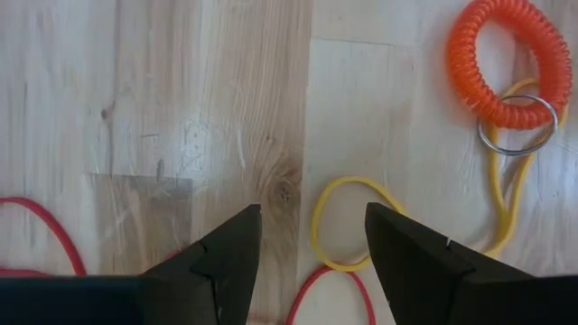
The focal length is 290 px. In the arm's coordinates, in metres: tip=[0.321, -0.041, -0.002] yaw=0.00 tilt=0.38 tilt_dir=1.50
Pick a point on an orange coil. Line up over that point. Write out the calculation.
Orange coil: pixel (517, 14)
Going straight down, the gripper lands at: (315, 212)
Error right in the picture ≈ 0.081 m
Error up in the picture ≈ 0.080 m
Picture right, in the arm's axes = (cos(yaw), sin(yaw)) = (cos(0.00), sin(0.00)) = (1.000, 0.000)
Picture up, in the arm's axes = (-sin(yaw), cos(yaw)) = (0.000, 1.000)
Move = error right · picture right + error up · picture up = 0.081 · (1.000, 0.000) + 0.080 · (0.000, 1.000) = (0.081, 0.080) m
Target = tip + move = (0.321, -0.041) + (0.081, 0.080) = (0.402, 0.039) m
Distance to move = √(0.081² + 0.080²) = 0.114 m
Lined up already (within 0.02 m)? 0.114 ≥ 0.02, so no
